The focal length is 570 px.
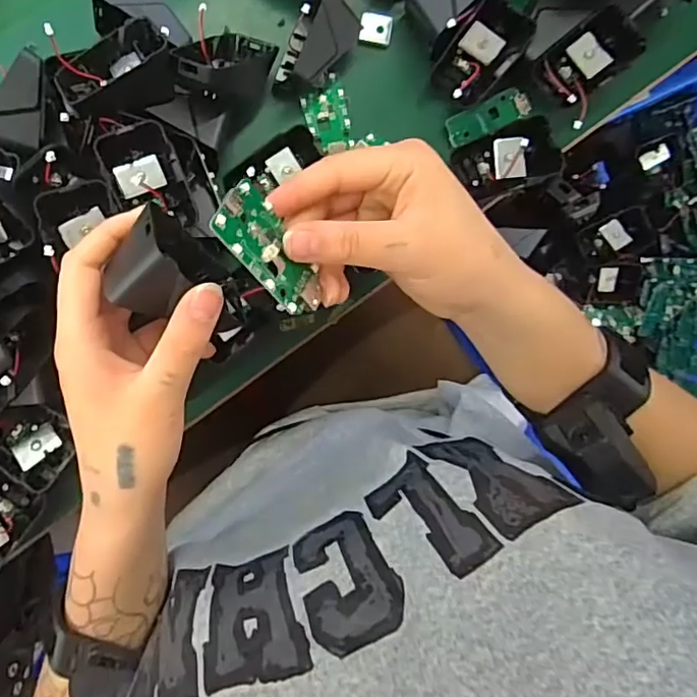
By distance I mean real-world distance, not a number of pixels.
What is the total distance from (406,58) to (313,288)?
0.239 m

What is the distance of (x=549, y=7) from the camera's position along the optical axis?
1.261 feet

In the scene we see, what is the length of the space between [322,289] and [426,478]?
4.04 inches

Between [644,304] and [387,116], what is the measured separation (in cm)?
42.4

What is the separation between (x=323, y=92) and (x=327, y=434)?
0.827 feet

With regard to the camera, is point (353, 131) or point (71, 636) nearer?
point (71, 636)

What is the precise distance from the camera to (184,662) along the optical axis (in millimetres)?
256

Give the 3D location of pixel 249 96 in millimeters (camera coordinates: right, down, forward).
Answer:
(-69, -173, 357)

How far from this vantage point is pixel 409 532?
26.8cm

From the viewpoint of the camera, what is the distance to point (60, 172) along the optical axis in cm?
32.0

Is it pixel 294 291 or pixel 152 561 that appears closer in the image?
pixel 294 291

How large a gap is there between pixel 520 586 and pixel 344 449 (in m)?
0.186

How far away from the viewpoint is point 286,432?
47.8 centimetres

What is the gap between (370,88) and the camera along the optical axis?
394 millimetres

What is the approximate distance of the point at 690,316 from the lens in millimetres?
755

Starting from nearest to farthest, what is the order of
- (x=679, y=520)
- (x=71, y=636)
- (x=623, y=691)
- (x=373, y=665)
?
(x=623, y=691), (x=373, y=665), (x=71, y=636), (x=679, y=520)

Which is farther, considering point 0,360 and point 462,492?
point 0,360

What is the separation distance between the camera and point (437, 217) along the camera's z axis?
25.7 centimetres

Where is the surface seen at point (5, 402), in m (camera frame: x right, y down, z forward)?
(-0.212, 0.032, 0.328)

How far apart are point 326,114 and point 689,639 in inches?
13.06

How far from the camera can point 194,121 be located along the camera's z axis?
1.088 feet

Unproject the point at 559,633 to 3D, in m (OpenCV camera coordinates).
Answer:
(0.065, 0.090, 0.219)

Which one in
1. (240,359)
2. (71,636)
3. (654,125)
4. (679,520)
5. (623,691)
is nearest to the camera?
(623,691)
